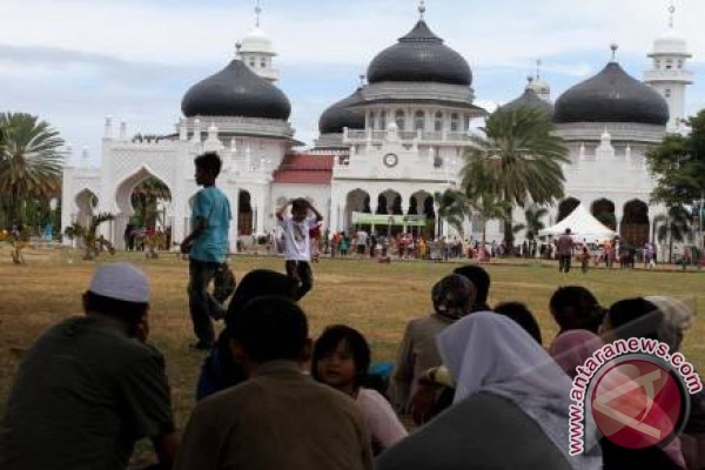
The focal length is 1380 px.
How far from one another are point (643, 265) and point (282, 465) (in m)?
48.5

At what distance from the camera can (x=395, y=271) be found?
33.1 metres

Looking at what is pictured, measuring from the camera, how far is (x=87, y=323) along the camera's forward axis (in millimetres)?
4547

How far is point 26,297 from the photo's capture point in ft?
58.5

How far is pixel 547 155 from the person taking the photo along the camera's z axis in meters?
57.5

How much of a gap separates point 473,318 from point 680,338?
1.75 metres

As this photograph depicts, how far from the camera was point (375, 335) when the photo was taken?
44.2ft

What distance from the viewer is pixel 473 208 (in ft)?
198

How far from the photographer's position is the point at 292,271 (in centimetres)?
1380

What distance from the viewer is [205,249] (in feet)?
35.1

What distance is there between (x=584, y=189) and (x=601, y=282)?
37.3 metres

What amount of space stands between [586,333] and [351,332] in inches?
41.6

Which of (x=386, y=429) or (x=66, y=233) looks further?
(x=66, y=233)

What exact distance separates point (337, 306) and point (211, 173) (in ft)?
24.8

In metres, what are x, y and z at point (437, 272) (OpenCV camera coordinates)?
(2.10, 0.92, 34.12)

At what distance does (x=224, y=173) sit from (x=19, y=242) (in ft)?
96.9

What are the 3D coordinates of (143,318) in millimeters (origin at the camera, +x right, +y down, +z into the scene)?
(-722, 287, 4770)

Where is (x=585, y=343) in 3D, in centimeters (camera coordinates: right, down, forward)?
(81, 38, 481)

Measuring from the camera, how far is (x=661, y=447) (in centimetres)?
433

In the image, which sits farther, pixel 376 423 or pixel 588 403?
pixel 376 423

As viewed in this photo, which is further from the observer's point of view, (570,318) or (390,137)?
(390,137)

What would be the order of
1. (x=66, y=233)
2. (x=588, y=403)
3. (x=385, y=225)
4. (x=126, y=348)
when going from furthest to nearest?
(x=385, y=225)
(x=66, y=233)
(x=126, y=348)
(x=588, y=403)

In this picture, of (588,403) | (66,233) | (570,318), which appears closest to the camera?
(588,403)
